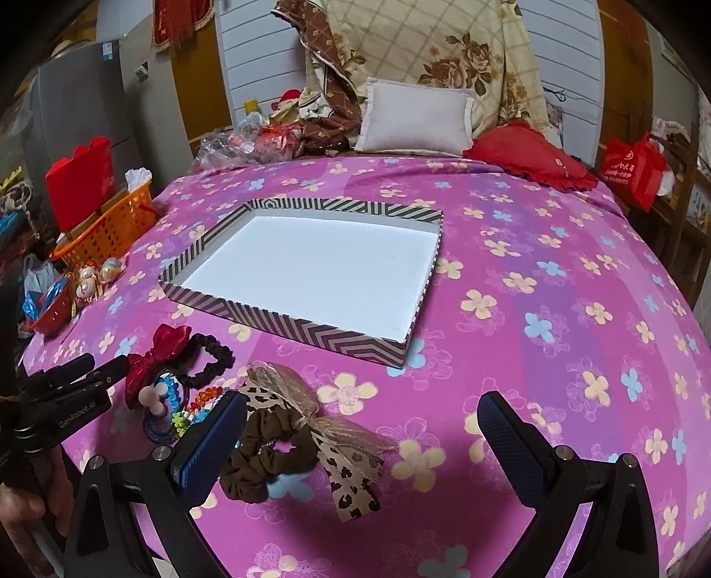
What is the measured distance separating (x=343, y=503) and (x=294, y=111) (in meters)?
1.20

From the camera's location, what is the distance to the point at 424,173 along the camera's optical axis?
0.52 meters

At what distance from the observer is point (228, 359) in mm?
232

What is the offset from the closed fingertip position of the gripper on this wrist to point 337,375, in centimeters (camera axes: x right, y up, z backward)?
(-1.8, -1.3, -9.4)

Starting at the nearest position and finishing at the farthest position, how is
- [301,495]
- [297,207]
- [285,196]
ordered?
[301,495] → [297,207] → [285,196]

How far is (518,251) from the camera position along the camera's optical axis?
0.33 metres

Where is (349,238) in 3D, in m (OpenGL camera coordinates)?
(-0.011, 0.106, -0.362)

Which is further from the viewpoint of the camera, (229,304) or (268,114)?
(268,114)

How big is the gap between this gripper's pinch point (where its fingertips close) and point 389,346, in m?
0.07

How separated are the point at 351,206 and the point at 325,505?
362 mm

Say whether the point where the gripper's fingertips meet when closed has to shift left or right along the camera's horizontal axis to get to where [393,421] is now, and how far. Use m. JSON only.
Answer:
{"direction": "right", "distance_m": 0.025}

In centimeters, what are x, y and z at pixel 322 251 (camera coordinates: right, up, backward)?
(-4.6, 8.4, -34.6)

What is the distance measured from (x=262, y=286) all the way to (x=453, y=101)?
99.0cm

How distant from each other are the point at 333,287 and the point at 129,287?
378 mm

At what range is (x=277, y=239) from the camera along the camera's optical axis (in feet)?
1.25

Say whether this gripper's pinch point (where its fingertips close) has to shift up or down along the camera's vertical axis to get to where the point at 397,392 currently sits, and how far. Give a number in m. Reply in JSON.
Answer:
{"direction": "down", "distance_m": 0.024}

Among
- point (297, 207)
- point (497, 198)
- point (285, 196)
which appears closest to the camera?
point (297, 207)

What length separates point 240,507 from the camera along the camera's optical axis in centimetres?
14.8

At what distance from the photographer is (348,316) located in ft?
0.87

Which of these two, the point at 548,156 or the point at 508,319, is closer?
the point at 508,319

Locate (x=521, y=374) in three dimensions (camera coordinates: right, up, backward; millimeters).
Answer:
(143, -50, -204)

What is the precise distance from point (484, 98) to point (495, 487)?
116.5 centimetres

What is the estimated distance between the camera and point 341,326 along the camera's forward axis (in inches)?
10.18

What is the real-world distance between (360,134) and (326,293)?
0.83 meters

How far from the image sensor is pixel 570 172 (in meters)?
0.48

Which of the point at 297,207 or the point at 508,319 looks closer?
the point at 508,319

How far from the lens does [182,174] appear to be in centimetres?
125.9
